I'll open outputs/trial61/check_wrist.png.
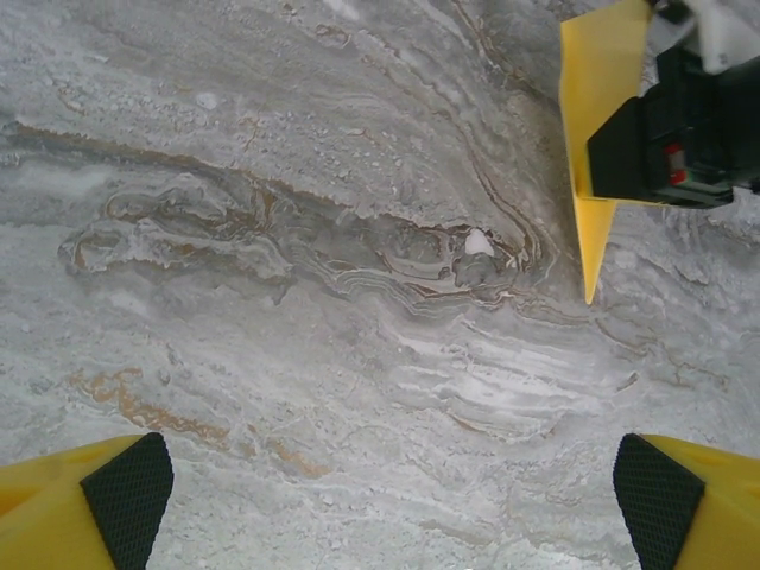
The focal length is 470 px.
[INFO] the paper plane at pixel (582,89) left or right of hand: right
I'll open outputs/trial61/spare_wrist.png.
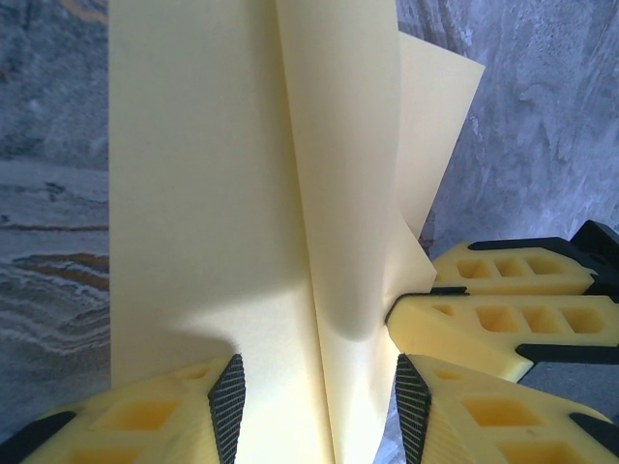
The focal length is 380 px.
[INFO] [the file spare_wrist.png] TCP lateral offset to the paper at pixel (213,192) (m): left: 0.020
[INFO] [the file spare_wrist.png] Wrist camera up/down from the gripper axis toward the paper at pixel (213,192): up
